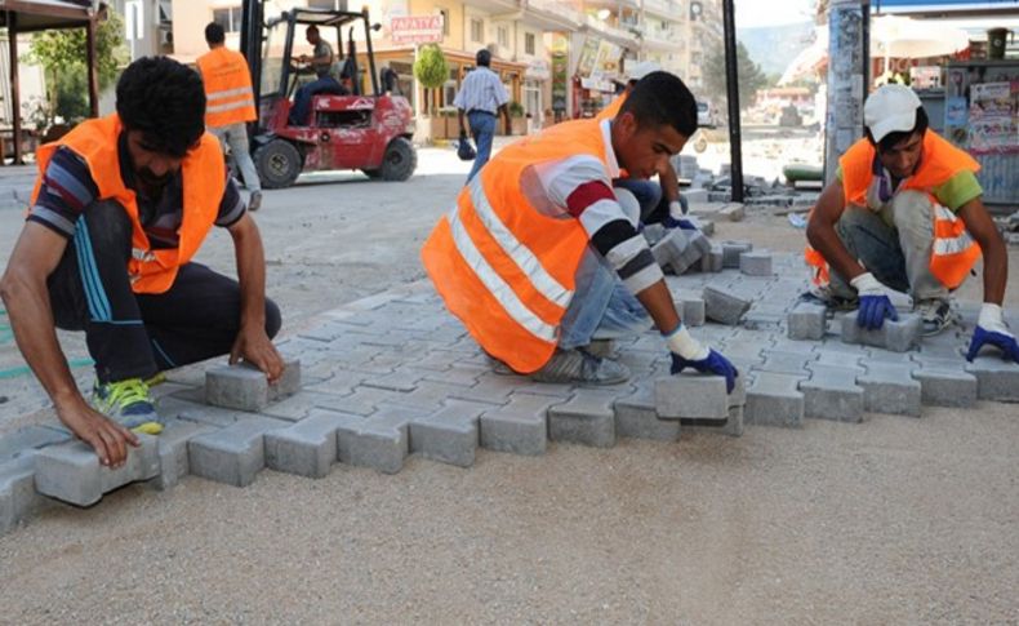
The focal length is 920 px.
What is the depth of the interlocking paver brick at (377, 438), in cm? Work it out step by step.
Edges: (336, 442), (409, 442)
True size ~ 20.9 cm
Size in pixels = 409 - 336 = 73 px
Distance = focal length * true size / size in pixels = 920 * 20.9 / 73 = 263.4 cm
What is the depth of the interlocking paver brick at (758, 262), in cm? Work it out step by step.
Edges: (739, 263), (773, 263)
True size ~ 18.8 cm
Size in pixels = 773 - 739 = 34 px
Distance = focal length * true size / size in pixels = 920 * 18.8 / 34 = 508.7 cm
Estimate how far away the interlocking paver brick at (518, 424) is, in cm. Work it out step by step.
Edges: (479, 425), (548, 425)
True size ~ 20.6 cm
Size in pixels = 548 - 479 = 69 px
Distance = focal length * true size / size in pixels = 920 * 20.6 / 69 = 274.7 cm
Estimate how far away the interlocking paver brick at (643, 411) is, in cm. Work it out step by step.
Edges: (615, 424), (680, 424)
True size ~ 20.2 cm
Size in pixels = 680 - 615 = 65 px
Distance = focal length * true size / size in pixels = 920 * 20.2 / 65 = 285.9 cm
